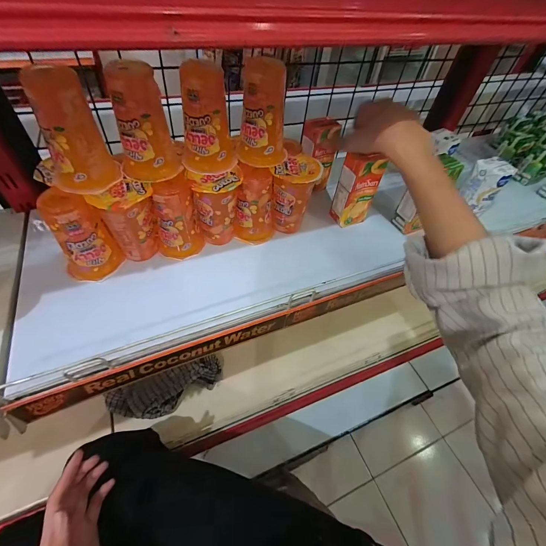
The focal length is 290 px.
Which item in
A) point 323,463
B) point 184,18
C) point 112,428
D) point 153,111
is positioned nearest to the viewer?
point 184,18

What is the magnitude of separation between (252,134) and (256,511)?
0.579 metres

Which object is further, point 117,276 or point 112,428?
point 112,428

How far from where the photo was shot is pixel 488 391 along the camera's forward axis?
0.250 meters

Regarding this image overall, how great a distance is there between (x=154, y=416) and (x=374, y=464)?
742 mm

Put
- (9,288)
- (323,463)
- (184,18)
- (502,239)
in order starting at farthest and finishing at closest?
(323,463), (9,288), (502,239), (184,18)

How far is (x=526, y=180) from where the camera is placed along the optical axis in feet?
1.931

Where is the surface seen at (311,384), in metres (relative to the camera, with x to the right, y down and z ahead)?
(0.088, 0.251, 0.660)

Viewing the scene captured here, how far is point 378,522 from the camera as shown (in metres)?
0.805

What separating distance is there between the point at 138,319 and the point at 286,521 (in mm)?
408

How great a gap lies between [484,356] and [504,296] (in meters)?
0.060

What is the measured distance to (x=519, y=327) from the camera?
0.271m

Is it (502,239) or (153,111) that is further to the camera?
(153,111)

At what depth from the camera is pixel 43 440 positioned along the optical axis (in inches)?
21.63

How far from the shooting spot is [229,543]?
45.8 centimetres

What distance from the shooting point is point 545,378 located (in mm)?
233

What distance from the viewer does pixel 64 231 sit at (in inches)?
12.39

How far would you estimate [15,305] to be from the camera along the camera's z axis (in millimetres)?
343

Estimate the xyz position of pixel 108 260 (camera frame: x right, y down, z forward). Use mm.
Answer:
(-215, -17, 370)

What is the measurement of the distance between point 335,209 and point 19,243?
18.57 inches

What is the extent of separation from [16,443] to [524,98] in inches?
57.57

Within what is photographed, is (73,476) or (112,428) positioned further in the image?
(112,428)

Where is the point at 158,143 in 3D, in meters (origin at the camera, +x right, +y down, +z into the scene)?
(-0.128, -0.145, 0.313)
